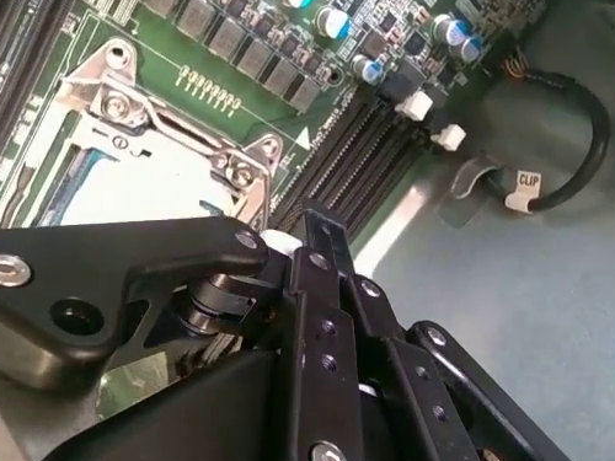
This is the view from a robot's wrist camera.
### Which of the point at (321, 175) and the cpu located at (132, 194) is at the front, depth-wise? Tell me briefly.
It looks like the cpu located at (132, 194) is nearer.

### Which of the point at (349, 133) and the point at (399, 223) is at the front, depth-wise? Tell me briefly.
It looks like the point at (349, 133) is nearer.

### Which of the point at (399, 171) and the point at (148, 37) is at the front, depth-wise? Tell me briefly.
It looks like the point at (148, 37) is nearer.

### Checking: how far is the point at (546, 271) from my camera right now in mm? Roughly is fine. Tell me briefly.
151 millimetres from the camera.

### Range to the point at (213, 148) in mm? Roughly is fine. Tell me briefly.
It's 161 millimetres away.

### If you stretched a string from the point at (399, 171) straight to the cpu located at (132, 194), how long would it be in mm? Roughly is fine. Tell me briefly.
About 99 millimetres apart.

